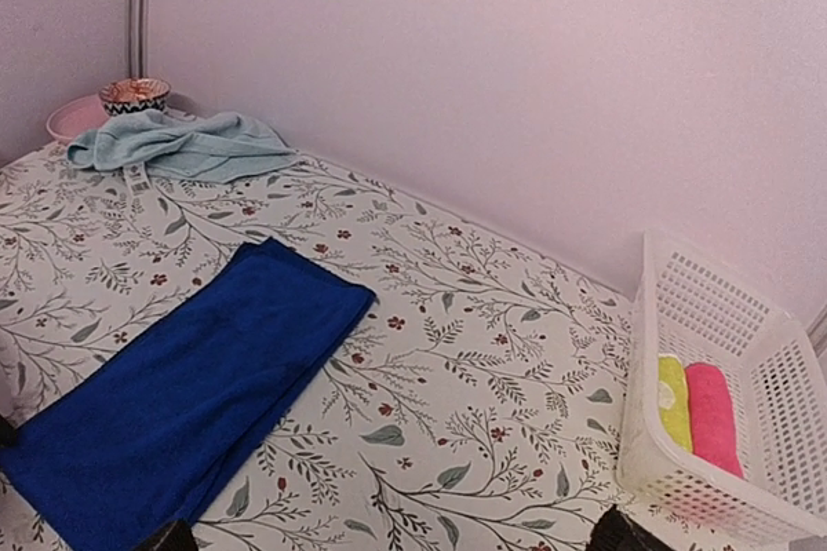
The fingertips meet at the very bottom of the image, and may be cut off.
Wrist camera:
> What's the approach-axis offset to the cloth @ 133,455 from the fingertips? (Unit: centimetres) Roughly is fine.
15 cm
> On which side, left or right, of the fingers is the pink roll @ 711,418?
right
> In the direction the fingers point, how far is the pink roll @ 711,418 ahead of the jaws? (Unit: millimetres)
207 mm
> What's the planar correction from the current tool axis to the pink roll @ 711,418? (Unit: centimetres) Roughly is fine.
right by 29 cm, then down by 15 cm
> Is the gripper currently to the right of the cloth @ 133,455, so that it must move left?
yep
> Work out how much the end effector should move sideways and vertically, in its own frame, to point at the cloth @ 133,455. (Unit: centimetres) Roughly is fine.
left by 18 cm, then down by 12 cm
